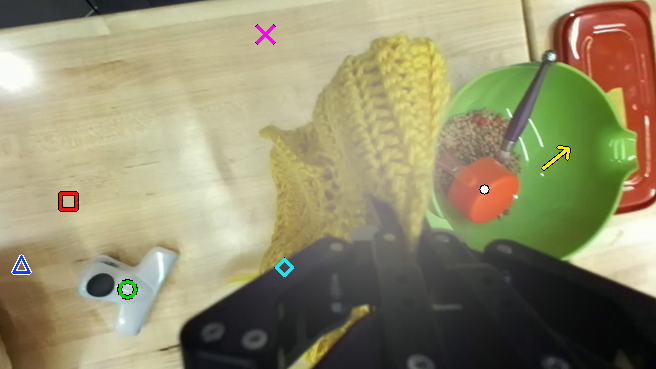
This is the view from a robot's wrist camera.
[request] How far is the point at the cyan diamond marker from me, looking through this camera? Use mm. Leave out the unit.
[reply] 109
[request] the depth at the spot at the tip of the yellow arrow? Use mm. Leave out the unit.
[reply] 390
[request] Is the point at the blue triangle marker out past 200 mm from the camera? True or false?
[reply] true
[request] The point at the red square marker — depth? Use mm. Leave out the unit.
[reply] 366
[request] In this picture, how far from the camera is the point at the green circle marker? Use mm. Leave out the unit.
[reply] 348
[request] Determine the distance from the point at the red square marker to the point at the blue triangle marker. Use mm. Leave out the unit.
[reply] 74
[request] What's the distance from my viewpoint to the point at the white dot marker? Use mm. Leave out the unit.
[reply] 348
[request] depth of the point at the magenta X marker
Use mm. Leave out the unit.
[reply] 383
